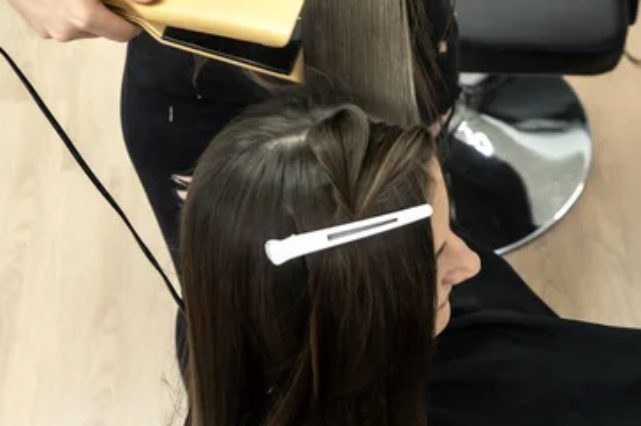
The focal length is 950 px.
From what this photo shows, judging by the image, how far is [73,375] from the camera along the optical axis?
1568mm

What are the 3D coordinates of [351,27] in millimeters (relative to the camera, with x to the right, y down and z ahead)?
(24, -142, 726)

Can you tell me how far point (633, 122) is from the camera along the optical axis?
1.72 metres

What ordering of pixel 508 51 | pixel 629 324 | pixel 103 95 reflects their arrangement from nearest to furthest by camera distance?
1. pixel 508 51
2. pixel 629 324
3. pixel 103 95

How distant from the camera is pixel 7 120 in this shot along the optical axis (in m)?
1.89

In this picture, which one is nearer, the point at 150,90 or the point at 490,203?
the point at 150,90

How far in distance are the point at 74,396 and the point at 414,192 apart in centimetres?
104

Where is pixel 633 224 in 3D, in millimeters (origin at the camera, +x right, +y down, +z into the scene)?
(536, 20, 1600)

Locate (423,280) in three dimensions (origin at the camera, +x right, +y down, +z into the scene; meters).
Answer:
(0.07, 0.05, 0.68)

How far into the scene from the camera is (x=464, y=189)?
1.64 meters

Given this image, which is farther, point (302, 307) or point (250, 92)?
point (250, 92)

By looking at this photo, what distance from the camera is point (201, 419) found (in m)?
0.79

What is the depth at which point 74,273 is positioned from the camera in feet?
5.50

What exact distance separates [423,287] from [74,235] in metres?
1.16

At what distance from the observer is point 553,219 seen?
1.60 m

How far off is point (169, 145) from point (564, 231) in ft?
2.71

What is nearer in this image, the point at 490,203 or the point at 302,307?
the point at 302,307

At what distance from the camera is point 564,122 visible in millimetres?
1700

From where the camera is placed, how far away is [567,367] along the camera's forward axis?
1.00 m

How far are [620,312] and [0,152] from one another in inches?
46.2

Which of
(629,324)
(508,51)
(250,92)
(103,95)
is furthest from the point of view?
(103,95)

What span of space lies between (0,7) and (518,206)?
46.3 inches

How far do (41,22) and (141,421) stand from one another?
0.89 metres
